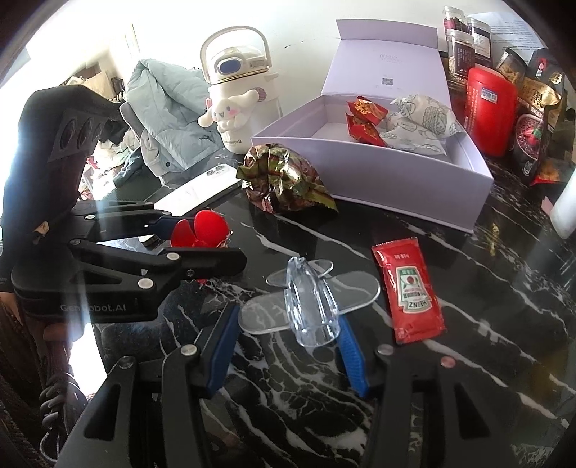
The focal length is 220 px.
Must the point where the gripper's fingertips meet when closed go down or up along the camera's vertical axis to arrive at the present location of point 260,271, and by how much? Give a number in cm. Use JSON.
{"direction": "up", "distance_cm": 2.0}

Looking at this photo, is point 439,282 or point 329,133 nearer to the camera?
point 439,282

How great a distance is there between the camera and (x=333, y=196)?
0.667 ft

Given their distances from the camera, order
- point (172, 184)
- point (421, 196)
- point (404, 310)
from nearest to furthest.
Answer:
point (404, 310), point (421, 196), point (172, 184)

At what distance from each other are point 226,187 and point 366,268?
0.174 metres

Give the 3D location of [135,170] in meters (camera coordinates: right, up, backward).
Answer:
(-0.664, 0.348, -0.766)

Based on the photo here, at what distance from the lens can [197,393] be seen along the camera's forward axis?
63 millimetres

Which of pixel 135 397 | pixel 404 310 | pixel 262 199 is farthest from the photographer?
pixel 262 199

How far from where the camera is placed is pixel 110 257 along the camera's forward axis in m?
0.083

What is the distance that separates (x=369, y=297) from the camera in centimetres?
13.0

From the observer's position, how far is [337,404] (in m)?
0.096

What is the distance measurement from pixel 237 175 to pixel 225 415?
172 millimetres

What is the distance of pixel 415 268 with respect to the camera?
0.441 ft

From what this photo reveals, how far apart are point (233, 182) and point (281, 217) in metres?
0.085

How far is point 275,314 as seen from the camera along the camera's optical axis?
0.122 meters

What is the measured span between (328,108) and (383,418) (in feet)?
1.349

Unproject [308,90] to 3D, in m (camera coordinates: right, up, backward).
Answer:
(0.078, 0.559, -0.628)

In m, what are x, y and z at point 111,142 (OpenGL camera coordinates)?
(-1.608, 0.979, -1.375)

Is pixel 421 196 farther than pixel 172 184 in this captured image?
No

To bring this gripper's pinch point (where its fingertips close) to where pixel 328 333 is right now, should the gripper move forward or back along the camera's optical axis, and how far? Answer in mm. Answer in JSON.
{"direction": "back", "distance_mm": 31}

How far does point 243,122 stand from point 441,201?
0.769 ft

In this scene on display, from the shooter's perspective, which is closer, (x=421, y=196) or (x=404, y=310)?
(x=404, y=310)

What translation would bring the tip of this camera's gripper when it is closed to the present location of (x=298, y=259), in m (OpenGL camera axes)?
(0.006, 0.030, -0.008)

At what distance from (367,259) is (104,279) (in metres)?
0.162

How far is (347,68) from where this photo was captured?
0.982ft

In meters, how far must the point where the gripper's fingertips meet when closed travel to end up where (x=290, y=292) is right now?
0.016

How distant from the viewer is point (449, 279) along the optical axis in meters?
0.129
